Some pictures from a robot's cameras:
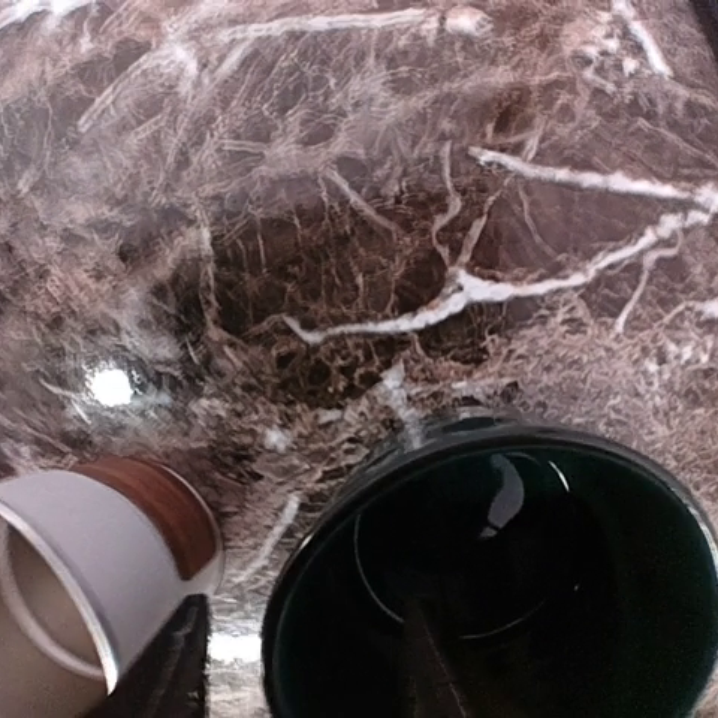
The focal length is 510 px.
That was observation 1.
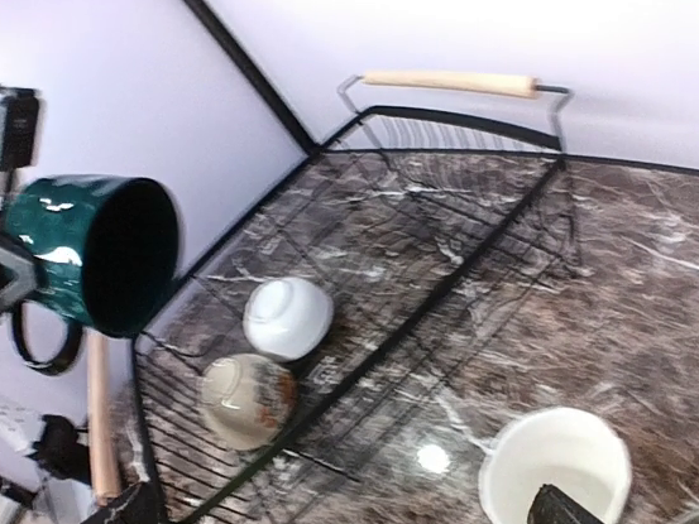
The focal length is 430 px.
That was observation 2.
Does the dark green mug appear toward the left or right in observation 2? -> left
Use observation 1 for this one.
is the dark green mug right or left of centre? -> right
